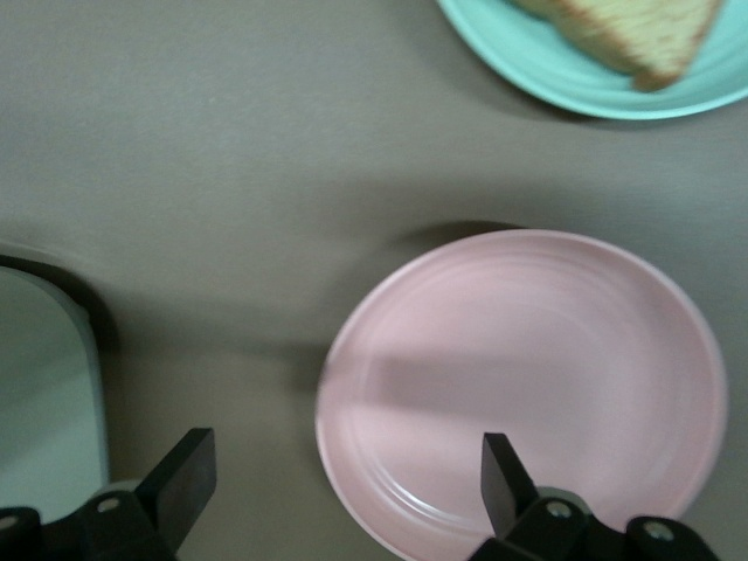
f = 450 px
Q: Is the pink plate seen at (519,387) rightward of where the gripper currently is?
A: Yes.
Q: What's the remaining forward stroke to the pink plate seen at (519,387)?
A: 3.1 inches.
